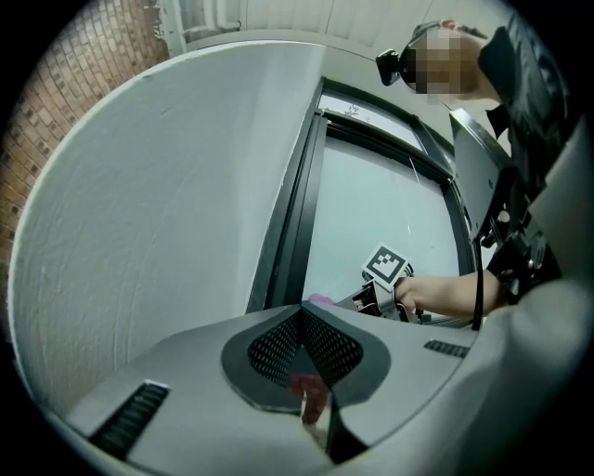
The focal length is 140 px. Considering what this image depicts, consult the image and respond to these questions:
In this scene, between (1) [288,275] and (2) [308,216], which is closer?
(1) [288,275]

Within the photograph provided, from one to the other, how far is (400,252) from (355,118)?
58.7cm

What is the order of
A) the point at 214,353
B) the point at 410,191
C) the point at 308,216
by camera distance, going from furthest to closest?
the point at 410,191 → the point at 308,216 → the point at 214,353

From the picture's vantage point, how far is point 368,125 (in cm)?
48.1

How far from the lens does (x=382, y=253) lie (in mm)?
239

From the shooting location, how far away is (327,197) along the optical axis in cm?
45.3

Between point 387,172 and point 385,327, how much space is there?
2.293 feet

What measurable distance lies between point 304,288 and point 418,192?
688 mm

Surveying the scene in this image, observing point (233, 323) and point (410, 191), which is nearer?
point (233, 323)

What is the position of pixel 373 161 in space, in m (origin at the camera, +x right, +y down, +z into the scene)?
(0.351, -0.359, 0.561)

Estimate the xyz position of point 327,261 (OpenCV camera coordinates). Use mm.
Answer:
(80, 65, 379)

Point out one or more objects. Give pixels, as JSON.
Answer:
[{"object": "cloth", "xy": [321, 300]}]

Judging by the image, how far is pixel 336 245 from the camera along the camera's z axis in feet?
1.306

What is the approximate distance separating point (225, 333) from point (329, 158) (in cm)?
61.9

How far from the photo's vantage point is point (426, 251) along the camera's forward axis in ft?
1.425

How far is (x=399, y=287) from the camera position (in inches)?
8.35

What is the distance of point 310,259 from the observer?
14.74 inches

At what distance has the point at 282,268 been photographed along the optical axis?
0.933 feet
